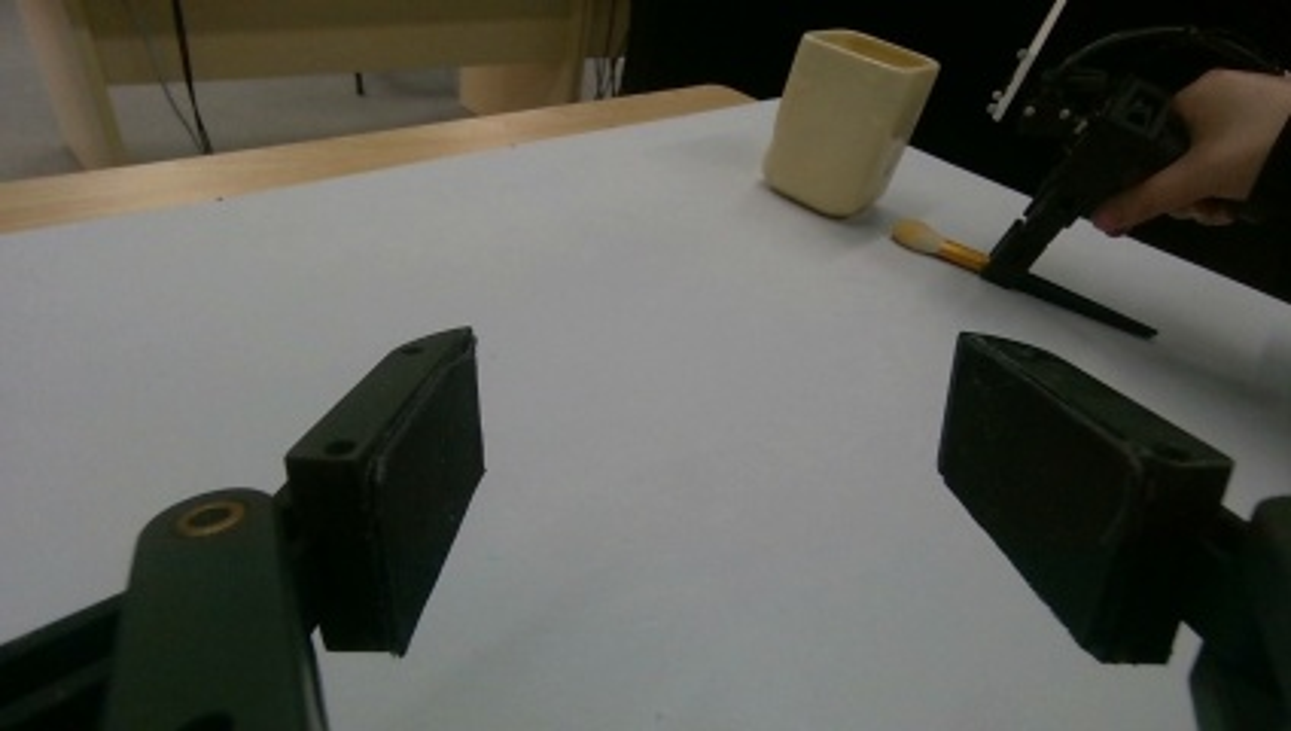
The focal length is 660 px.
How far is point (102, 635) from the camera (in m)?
0.06
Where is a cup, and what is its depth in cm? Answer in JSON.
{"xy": [857, 86], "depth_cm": 43.7}
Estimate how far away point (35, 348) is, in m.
0.26
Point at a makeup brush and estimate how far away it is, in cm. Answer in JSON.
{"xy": [918, 236], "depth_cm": 47.7}
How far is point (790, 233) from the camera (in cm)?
46.0
